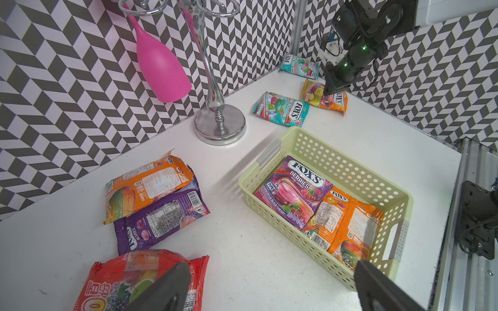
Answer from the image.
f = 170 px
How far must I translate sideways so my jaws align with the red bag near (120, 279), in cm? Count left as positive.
21.2

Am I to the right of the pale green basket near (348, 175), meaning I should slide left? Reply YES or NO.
NO

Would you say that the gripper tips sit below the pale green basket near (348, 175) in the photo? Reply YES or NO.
YES

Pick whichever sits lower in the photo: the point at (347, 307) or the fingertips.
the point at (347, 307)

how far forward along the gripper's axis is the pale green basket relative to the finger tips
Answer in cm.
28.7

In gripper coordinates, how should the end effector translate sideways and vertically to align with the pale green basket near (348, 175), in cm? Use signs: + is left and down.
-19.7, 11.2

